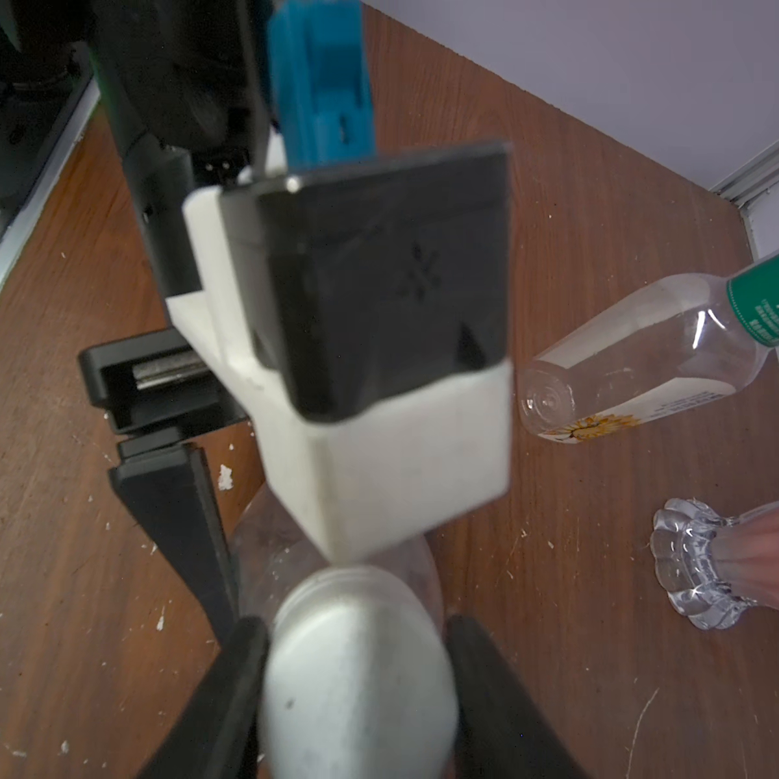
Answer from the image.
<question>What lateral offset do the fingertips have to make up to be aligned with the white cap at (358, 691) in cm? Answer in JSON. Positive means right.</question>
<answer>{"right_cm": 0.3}</answer>
